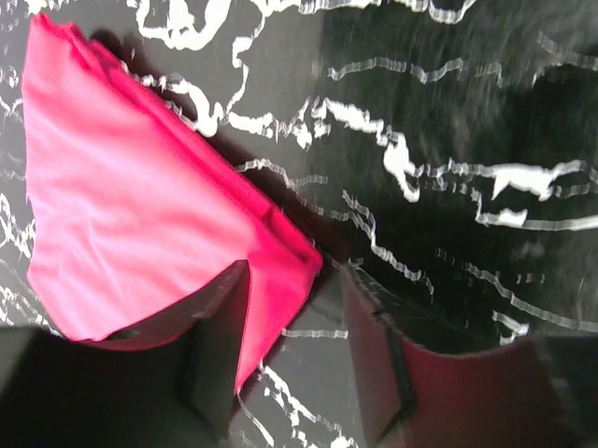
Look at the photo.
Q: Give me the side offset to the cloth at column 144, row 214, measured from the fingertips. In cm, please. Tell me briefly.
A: 8.1 centimetres to the left.
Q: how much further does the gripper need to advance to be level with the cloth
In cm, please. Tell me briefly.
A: 4.7 centimetres.
